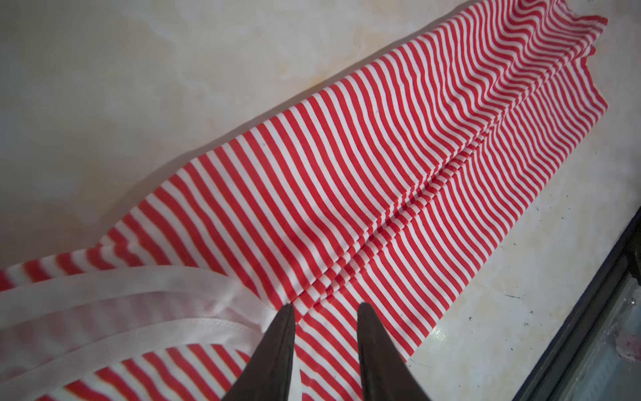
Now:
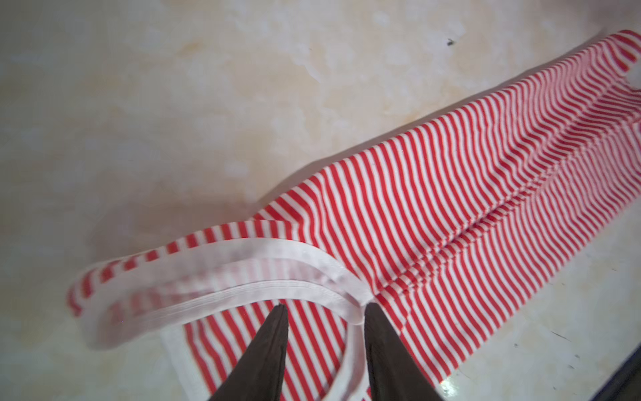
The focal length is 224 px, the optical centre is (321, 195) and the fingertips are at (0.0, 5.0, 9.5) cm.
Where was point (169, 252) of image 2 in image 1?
out of view
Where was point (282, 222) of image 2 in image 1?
[134, 243]
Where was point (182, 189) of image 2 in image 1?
out of view
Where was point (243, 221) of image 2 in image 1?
[69, 252]
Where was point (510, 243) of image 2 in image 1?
[454, 212]
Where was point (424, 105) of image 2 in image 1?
[335, 61]
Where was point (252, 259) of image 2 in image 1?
[94, 304]
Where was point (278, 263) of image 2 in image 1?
[140, 302]
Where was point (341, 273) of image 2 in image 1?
[233, 294]
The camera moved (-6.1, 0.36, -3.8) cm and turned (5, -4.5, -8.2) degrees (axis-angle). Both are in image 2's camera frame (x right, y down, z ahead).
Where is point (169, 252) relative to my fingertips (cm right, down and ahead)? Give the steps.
Match in image 1: out of view, so can't triangulate
Depth by eye ≈ 13.5 cm
Right of the camera ≈ -9.2 cm
Down from the camera ≈ 3.2 cm
From the fingertips = (right, down, depth) - fingertips = (-9.2, 3.2, 13.5) - (0.0, 5.0, 9.5) = (-9.2, -1.8, 4.0) cm
Between the fingers? no
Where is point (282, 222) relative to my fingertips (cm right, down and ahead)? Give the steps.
Match in image 1: (134, 243)
Lens distortion: small
Without the rotation = (134, 243) rotated by (-5, 4.5, 8.2) degrees = (153, 235)
Disparity in x = 153 - 282 = -129 px
Pixels from centre = 153 - 321 = -168 px
Depth = (focal length * move right - pixels from centre * move ahead) / disparity = (224 * (-6.1) - (-168) * (-3.8)) / (-129) = (-1366.4 - 638.4) / (-129) = -2004.8 / (-129) = 15.5 cm
Right of the camera ≈ -2.7 cm
Down from the camera ≈ 1.7 cm
From the fingertips = (right, down, depth) - fingertips = (-2.7, 1.7, 15.5) - (0.0, 5.0, 9.5) = (-2.7, -3.3, 6.0) cm
Between the fingers? no
